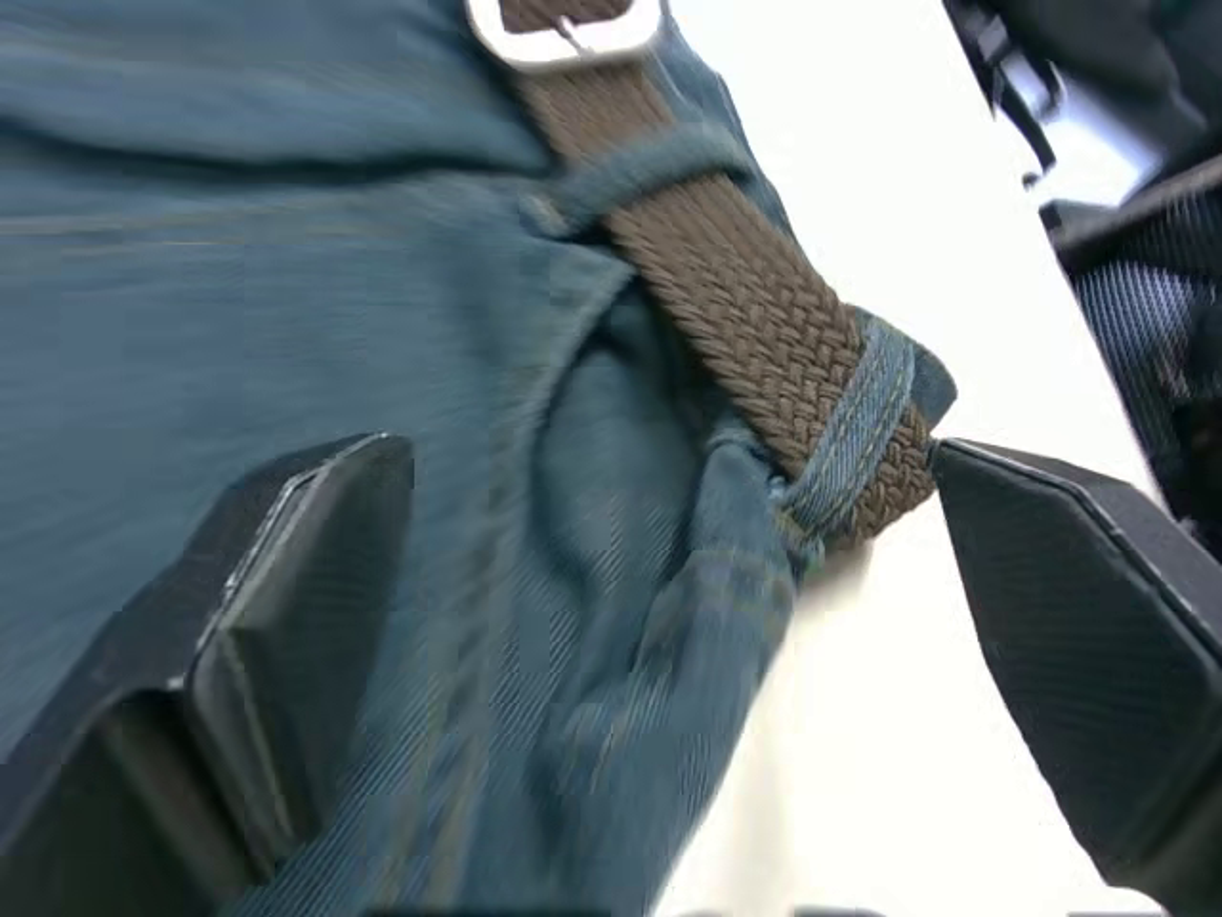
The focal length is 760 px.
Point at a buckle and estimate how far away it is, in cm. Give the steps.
Location: (569, 46)
Endpoints: (476, 36), (657, 36)
Span in the image = 657 - 476 = 181 px
Actual span ≈ 4.3 cm
Distance = focal length × actual span / span in the image = 760 × 4.3 / 181 = 18.1 cm
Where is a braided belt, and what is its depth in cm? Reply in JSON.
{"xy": [736, 285], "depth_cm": 15.2}
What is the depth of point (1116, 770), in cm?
6.7
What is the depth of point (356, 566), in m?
0.079
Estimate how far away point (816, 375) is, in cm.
14.4
